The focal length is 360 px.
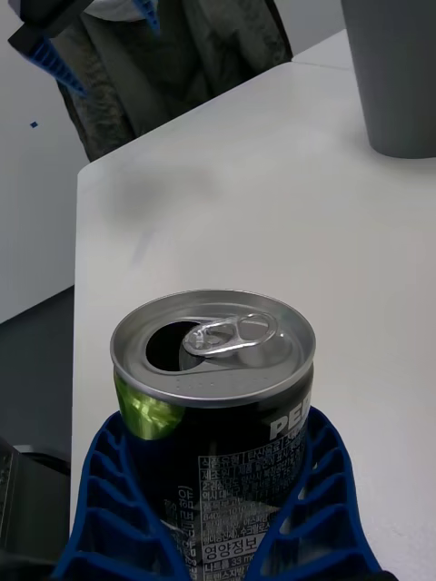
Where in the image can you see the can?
(213, 391)

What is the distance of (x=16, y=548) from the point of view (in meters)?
0.332

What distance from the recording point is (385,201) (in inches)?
14.56

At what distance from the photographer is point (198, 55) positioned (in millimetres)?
929

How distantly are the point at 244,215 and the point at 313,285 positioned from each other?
0.539 ft

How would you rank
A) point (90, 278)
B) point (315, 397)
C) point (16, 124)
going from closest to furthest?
point (315, 397), point (90, 278), point (16, 124)

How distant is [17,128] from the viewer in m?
1.455

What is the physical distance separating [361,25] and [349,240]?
216 mm

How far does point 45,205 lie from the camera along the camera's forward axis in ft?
5.409

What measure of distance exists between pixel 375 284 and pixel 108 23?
3.085 feet

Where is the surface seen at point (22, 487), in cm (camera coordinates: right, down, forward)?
(-20.0, 20.3, 36.8)

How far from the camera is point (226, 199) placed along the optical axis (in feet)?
1.630

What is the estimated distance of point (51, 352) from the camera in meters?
1.641

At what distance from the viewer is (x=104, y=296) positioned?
415 millimetres

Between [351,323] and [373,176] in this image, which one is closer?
[351,323]

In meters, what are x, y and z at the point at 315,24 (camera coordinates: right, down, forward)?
(0.457, -1.217, 1.591)

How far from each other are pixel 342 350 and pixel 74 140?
1607mm

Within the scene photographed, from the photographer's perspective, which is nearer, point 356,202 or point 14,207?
point 356,202
